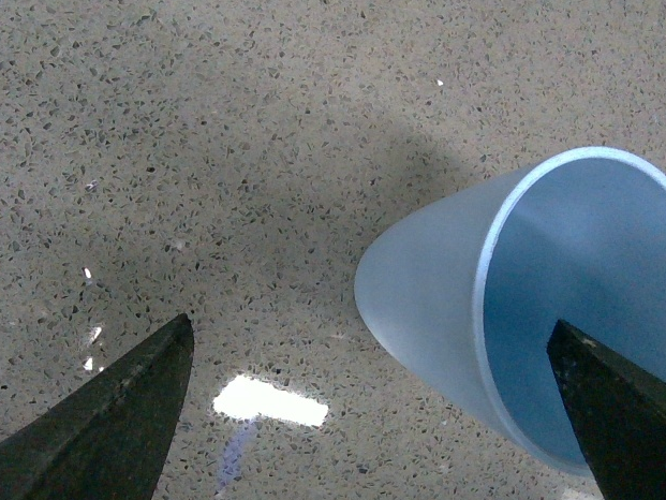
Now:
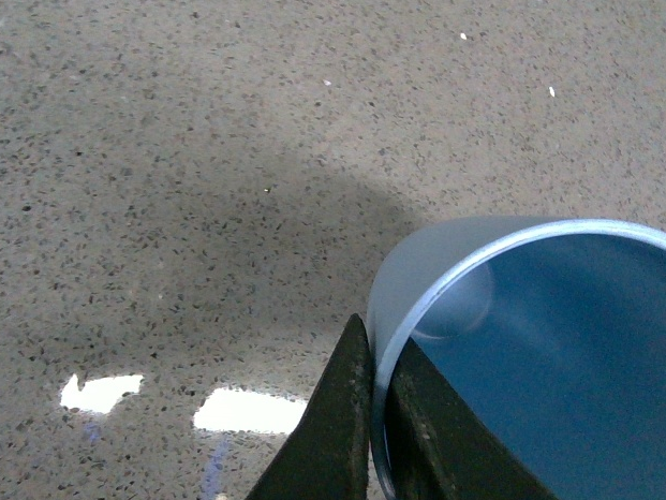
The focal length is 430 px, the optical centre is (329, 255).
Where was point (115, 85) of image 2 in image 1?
[247, 60]
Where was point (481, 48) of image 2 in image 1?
[592, 66]
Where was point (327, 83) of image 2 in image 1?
[442, 83]
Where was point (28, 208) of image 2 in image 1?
[155, 169]
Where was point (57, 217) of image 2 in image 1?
[180, 181]
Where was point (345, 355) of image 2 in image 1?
on the gripper
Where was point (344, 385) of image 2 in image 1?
on the gripper
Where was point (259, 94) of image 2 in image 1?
[377, 86]
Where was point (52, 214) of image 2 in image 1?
[175, 177]
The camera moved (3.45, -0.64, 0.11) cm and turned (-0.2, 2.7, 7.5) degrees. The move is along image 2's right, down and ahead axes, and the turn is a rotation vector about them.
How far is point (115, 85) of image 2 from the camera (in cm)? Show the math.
In image 1: (247, 60)
Lens distortion: small
Without the rotation = (247, 60) rotated by (0.2, -2.7, -7.5) degrees = (200, 70)
Disparity in x = 200 - 115 = 85 px
Pixels from centre = 200 - 329 = -129 px
Depth = (focal length * move right - pixels from centre * move ahead) / disparity = (430 * 3.45 - (-129) * 0.11) / 85 = (1483.5 - (-14.19)) / 85 = 1497.69 / 85 = 17.6 cm
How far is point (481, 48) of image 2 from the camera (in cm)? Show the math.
In image 1: (592, 66)
Lens distortion: small
Without the rotation = (592, 66) rotated by (0.2, -2.7, -7.5) degrees = (539, 38)
Disparity in x = 539 - 481 = 58 px
Pixels from centre = 539 - 329 = 210 px
Depth = (focal length * move right - pixels from centre * move ahead) / disparity = (430 * 3.45 - 210 * 0.11) / 58 = (1483.5 - 23.1) / 58 = 1460.4 / 58 = 25.2 cm
